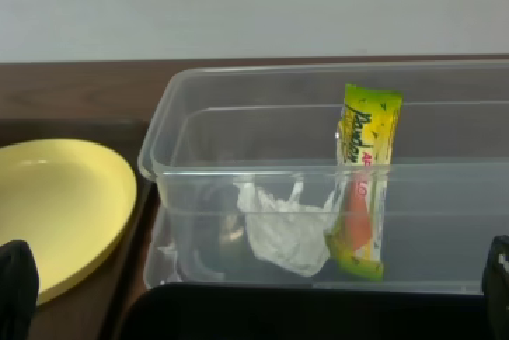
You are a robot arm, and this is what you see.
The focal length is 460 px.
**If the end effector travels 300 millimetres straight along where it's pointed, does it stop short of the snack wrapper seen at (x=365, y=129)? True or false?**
False

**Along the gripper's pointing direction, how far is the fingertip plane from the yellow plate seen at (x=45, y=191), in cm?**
24.7 centimetres

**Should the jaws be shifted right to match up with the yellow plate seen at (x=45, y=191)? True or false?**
False

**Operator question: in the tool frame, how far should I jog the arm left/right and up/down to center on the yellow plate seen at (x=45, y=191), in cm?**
Left 17.5 centimetres / down 14.8 centimetres

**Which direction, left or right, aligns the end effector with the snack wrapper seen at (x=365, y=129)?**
Right

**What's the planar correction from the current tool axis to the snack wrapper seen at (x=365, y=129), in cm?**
Right 8.0 centimetres / down 7.4 centimetres

